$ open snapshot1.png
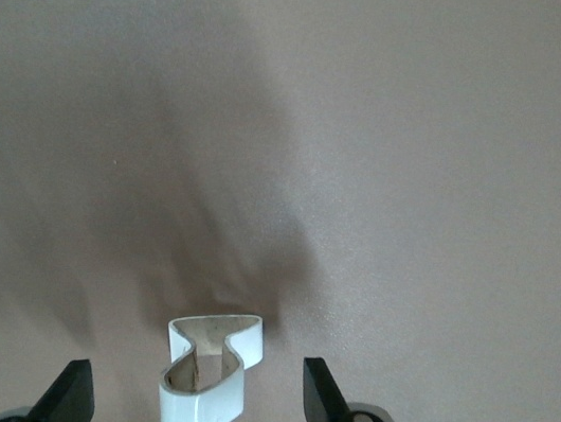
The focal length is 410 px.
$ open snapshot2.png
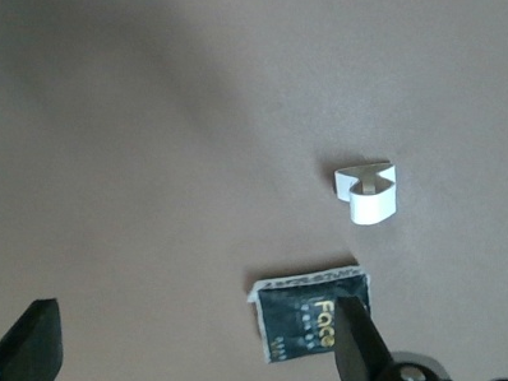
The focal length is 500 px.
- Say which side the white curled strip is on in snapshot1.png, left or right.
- Left
